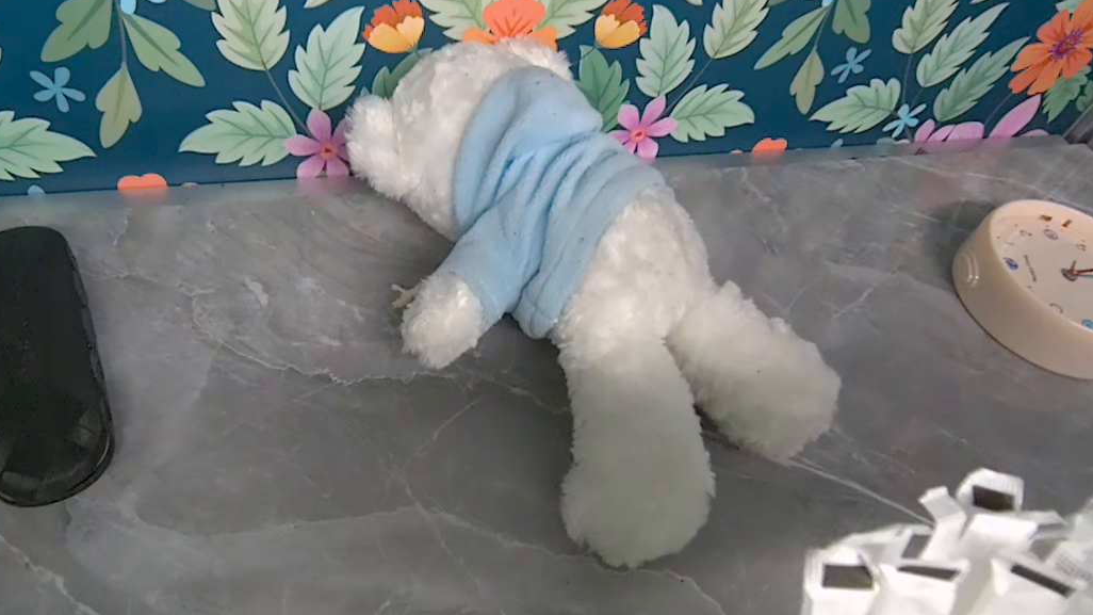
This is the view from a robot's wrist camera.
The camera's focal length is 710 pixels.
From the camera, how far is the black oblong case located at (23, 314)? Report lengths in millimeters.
I'd say 377 mm.
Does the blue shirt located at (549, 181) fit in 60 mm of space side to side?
No
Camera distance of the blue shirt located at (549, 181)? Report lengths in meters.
It's roughly 0.37 m from the lens.
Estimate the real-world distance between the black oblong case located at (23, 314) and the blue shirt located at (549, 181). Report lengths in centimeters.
About 28 cm apart.
